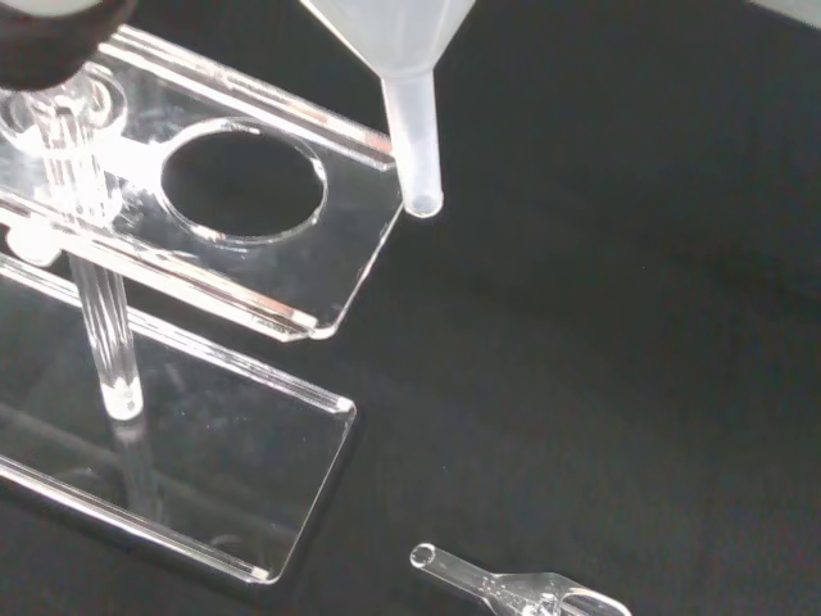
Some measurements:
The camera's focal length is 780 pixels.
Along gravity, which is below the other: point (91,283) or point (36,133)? Point (91,283)
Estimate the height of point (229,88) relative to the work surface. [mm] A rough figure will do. Around 185 millimeters
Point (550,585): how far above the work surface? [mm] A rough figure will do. Around 18 millimeters
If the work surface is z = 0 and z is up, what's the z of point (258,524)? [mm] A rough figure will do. Around 0 millimeters
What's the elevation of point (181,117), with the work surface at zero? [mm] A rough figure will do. Around 184 millimeters
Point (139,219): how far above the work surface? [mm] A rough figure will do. Around 184 millimeters
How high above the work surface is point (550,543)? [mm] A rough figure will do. Around 0 millimeters
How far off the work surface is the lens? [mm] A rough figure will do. Around 352 millimeters
